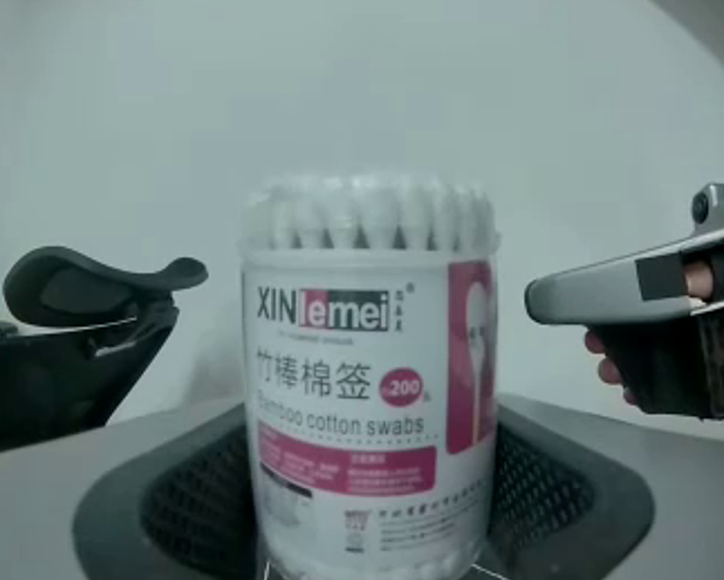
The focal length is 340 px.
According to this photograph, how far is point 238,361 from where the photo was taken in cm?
90.7

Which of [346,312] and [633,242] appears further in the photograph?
[633,242]

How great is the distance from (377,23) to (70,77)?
4.414 ft

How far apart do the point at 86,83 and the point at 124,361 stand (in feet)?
3.991

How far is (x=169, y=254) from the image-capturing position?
93.0 centimetres

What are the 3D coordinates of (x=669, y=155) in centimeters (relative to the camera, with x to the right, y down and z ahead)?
(80.8, -31.9, 65.5)

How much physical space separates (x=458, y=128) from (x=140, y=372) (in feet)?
3.211

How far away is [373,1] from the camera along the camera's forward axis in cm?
75.9

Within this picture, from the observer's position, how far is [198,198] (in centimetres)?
89.9

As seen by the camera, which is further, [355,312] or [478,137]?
[478,137]

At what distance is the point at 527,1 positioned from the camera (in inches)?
26.74

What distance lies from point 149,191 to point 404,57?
86.8 centimetres

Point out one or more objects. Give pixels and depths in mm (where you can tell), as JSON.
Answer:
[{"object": "cotton swab container", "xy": [368, 381], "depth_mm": 72}, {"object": "lid", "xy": [368, 202]}]

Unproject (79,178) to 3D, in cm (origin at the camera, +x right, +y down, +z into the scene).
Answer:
(-105.4, -37.6, 99.9)

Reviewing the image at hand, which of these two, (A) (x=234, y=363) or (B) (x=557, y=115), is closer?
(B) (x=557, y=115)

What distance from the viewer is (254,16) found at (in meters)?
0.831

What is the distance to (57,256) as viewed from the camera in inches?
13.80

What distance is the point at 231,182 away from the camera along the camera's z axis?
2.870 feet
